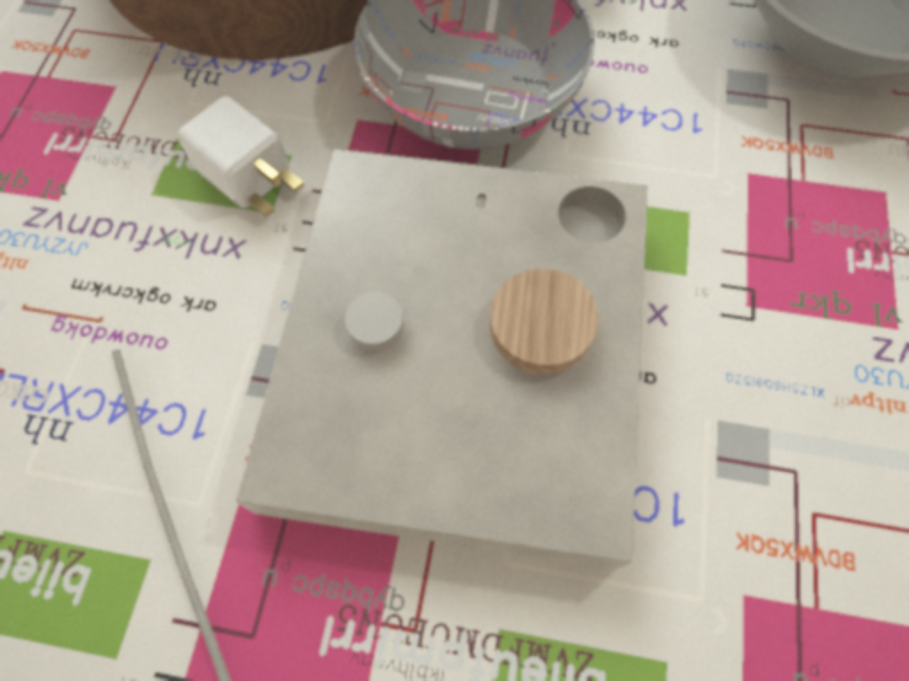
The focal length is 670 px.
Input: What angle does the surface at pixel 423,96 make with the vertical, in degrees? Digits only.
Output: 90
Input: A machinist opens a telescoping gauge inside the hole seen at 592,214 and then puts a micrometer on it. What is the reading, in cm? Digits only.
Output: 3
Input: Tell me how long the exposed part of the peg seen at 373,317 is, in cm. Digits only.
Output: 1
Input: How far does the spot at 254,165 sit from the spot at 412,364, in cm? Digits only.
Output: 14
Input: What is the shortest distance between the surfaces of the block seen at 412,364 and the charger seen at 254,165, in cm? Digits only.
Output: 2
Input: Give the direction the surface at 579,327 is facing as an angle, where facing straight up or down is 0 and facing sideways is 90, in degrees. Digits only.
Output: 0
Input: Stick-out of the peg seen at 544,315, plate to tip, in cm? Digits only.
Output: 1
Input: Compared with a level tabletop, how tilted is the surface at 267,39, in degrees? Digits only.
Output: 86
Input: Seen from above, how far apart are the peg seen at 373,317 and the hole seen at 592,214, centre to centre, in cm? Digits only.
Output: 12
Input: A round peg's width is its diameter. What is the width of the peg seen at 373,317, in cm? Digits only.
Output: 3
